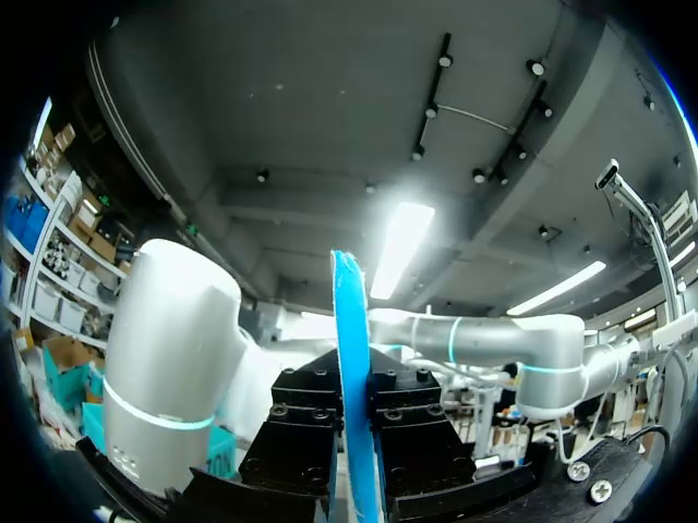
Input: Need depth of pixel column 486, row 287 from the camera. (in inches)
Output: 132.4 in
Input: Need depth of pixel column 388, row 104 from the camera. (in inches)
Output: 56.1 in
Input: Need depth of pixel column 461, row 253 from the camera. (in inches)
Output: 100.4 in
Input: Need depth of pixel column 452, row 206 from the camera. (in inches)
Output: 90.2 in
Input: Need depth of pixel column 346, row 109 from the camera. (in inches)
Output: 60.1 in
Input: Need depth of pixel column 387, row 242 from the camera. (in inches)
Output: 91.1 in
